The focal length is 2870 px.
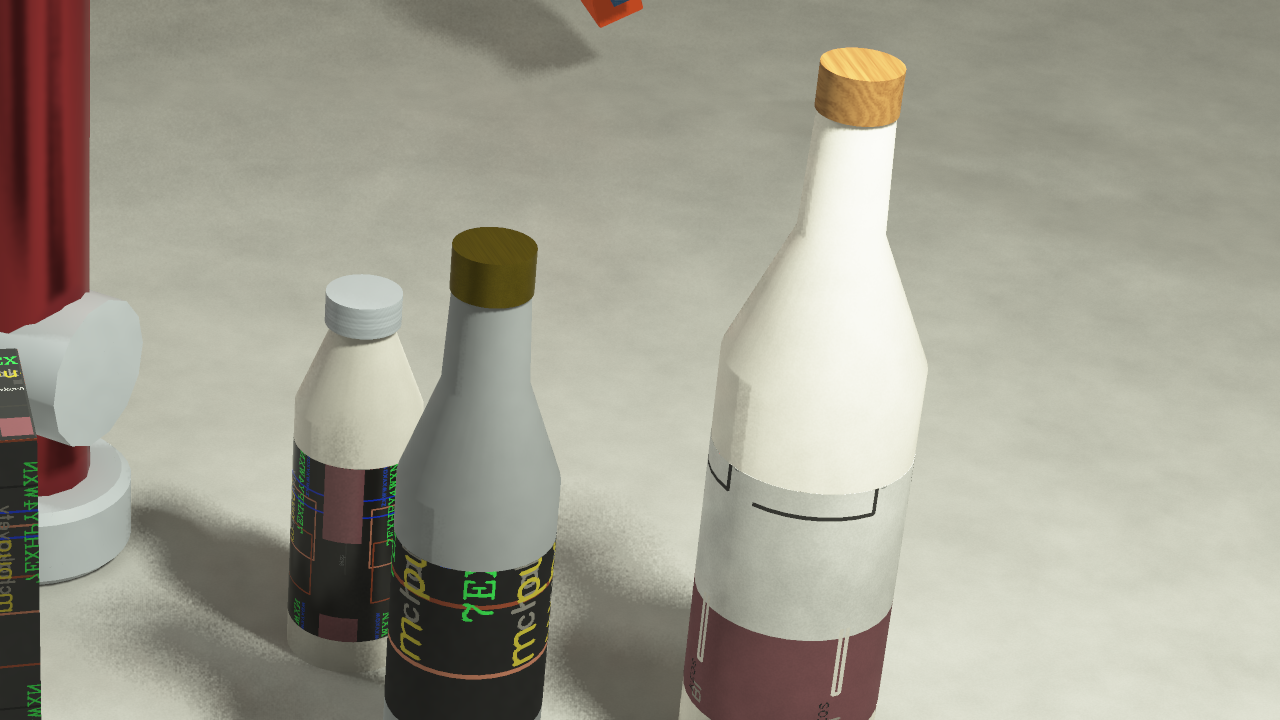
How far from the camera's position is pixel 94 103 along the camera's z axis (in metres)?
1.64

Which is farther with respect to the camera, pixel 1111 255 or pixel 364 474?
pixel 1111 255

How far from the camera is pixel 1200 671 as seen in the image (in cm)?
122.3

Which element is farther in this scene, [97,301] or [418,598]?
[97,301]

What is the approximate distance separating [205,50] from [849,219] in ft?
2.64

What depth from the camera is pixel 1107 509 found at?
1336 mm

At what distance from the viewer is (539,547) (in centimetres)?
103.9

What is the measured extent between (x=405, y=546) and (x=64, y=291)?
21.4cm

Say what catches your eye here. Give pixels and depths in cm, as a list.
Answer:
- bottle [812,438]: 101.9 cm

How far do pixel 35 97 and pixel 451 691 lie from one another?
28.5 centimetres

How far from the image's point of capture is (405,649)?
1.06m

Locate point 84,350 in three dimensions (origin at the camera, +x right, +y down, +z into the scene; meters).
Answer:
(-0.226, -0.004, 1.165)

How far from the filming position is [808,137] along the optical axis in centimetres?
168.7

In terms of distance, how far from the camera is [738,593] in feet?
3.48

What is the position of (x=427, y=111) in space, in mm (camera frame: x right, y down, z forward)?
(-124, -145, 1672)

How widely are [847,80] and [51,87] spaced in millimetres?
329

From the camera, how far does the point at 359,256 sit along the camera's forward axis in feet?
4.92

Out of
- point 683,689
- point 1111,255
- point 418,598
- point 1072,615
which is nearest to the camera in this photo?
point 418,598
